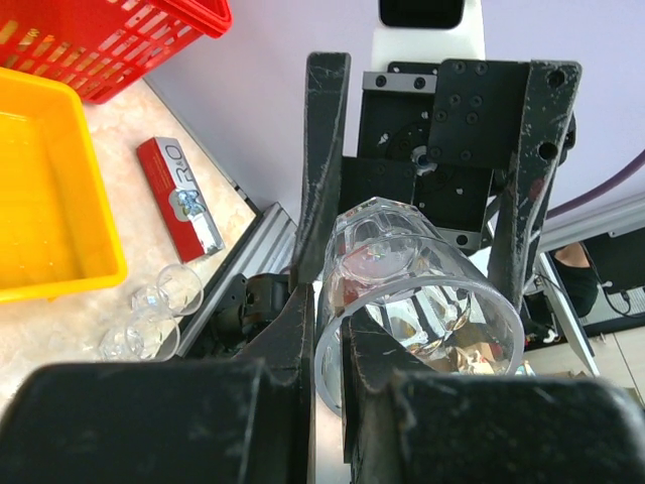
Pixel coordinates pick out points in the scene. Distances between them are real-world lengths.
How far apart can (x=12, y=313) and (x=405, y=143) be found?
0.41m

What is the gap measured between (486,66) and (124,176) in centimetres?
51.2

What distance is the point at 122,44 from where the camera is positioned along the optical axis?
1.459 feet

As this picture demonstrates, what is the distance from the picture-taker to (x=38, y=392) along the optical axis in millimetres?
33

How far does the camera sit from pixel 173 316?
0.53 m

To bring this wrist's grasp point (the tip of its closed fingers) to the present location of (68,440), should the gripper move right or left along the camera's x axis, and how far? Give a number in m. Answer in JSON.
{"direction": "left", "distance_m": 0.021}

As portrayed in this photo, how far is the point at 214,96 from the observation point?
0.70m

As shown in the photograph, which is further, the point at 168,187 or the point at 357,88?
the point at 357,88

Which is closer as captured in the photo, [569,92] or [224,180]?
[569,92]

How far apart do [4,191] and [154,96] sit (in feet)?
1.00

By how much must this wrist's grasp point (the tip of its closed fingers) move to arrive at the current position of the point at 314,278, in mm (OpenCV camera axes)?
(-6, -4, 18)

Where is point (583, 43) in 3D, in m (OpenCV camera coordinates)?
(0.352, -0.274, 0.536)

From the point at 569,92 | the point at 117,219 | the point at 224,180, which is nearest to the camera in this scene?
the point at 569,92

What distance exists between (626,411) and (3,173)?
0.55 meters

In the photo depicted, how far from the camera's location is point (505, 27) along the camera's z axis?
1.776 feet

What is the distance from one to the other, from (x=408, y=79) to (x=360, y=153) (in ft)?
0.15

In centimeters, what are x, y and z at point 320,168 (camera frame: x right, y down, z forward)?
(-0.3, -3.3, 17.6)

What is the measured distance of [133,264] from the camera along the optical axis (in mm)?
511

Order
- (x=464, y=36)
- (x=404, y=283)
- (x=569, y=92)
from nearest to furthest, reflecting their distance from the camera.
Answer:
(x=404, y=283)
(x=569, y=92)
(x=464, y=36)

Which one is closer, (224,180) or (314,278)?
(314,278)

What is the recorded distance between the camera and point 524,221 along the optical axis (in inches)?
5.92

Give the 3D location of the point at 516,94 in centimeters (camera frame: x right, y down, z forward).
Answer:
(8.7, -6.9, 18.1)

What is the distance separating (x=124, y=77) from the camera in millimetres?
506

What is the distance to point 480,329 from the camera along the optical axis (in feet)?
0.43

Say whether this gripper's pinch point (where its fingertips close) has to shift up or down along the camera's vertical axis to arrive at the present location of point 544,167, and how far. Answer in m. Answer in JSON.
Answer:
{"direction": "up", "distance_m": 0.050}

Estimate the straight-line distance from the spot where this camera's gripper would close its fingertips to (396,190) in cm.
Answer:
8.2

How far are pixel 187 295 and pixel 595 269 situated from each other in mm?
758
